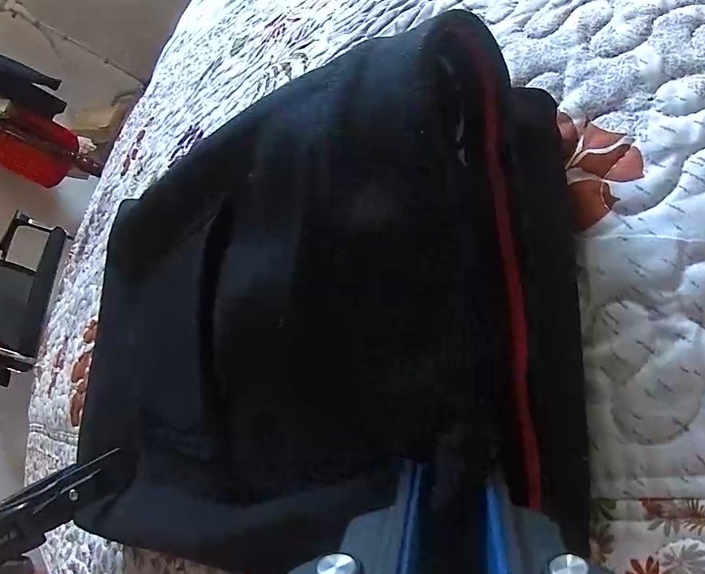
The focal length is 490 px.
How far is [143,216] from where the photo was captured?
22.2 cm

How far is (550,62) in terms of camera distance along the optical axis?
161 millimetres

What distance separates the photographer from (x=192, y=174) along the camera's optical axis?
0.193m

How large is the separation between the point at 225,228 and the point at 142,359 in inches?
3.45

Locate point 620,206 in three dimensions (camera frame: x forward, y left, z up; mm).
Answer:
(123, -75, 26)

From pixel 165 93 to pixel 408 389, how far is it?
72.8 centimetres

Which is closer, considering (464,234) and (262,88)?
(464,234)

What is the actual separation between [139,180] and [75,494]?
0.419 meters

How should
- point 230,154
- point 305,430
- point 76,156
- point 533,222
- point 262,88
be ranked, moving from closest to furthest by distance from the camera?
point 533,222 → point 305,430 → point 230,154 → point 262,88 → point 76,156

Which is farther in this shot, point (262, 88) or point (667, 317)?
point (262, 88)

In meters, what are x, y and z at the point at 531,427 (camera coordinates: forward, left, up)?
(0.108, -0.043, -0.034)

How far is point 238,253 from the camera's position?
0.166 m

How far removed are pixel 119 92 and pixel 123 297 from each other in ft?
9.030

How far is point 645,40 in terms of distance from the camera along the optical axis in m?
0.133

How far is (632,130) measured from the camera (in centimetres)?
12.7

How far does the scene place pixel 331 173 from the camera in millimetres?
132

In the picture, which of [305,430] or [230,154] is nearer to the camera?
[305,430]

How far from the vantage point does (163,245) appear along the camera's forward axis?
8.36 inches

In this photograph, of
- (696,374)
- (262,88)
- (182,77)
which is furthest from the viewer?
(182,77)

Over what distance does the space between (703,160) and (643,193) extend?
21 mm

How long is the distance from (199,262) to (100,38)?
280.5 centimetres

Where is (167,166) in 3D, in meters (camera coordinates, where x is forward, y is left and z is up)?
(0.457, 0.190, 0.125)

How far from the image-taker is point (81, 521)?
0.229 m
